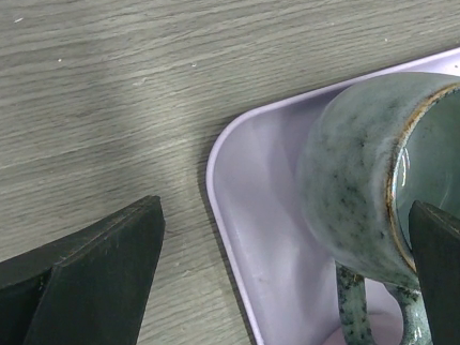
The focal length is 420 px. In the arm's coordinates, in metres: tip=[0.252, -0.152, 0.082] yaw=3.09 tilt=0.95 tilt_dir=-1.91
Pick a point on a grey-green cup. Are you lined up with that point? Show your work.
Grey-green cup: at (448, 141)
Spot straight below the gripper: (237, 195)
Error right in the image ≈ 0.096 m
Error up in the image ≈ 0.027 m
Image right, in the arm's axes = (cos(yaw), sin(yaw)) = (cos(3.09), sin(3.09)) = (-0.999, 0.052)
Image up, in the arm's axes = (-sin(yaw), cos(yaw)) = (-0.052, -0.999)
Move = error right × image right + error up × image up = 0.096 × (-0.999, 0.052) + 0.027 × (-0.052, -0.999) = (-0.097, -0.022) m
Goal = tip + move = (0.252, -0.152) + (-0.097, -0.022) = (0.155, -0.174) m
Distance to move = √((-0.097)² + (-0.022)²) = 0.099 m
Lined up (within 0.02 m)? 0.099 ≥ 0.02, so no
